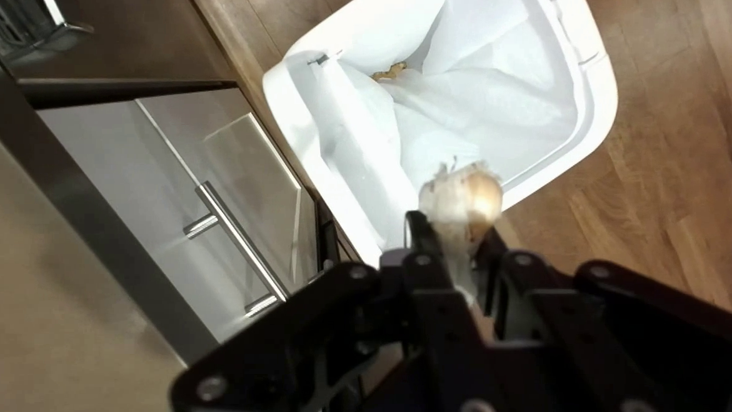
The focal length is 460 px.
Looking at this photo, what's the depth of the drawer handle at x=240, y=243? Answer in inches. 13.2 inches
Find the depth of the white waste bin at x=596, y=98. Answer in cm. 58.5 centimetres
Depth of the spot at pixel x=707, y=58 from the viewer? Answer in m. 1.226 metres
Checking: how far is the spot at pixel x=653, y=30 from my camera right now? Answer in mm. 1190 millimetres
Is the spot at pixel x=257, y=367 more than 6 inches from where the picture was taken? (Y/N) N
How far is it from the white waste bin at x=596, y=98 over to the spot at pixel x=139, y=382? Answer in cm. 58.6 centimetres
